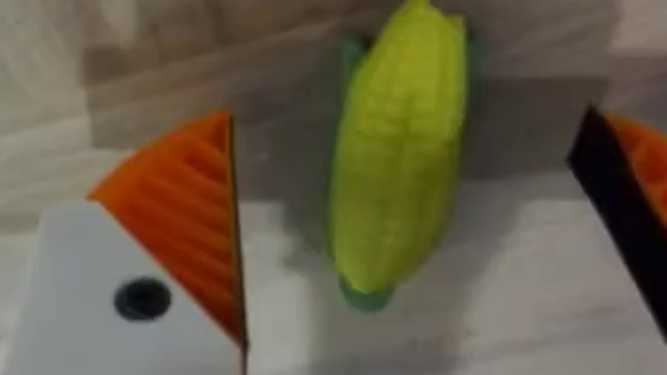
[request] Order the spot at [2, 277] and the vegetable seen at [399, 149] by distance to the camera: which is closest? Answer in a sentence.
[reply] In the depth comparison of the spot at [2, 277] and the vegetable seen at [399, 149], the closer one is the vegetable seen at [399, 149].
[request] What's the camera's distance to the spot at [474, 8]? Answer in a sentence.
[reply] In camera coordinates, the spot at [474, 8] has a depth of 19.2 centimeters.
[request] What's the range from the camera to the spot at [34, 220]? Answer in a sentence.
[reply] The spot at [34, 220] sits 20.7 centimeters from the camera.
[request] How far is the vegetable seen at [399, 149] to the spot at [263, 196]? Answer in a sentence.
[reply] The distance from the vegetable seen at [399, 149] to the spot at [263, 196] is 5.9 centimeters.
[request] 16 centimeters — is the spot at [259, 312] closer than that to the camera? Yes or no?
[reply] No.
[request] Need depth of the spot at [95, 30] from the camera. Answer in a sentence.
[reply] In this image, the depth of the spot at [95, 30] is roughly 17.9 centimeters.
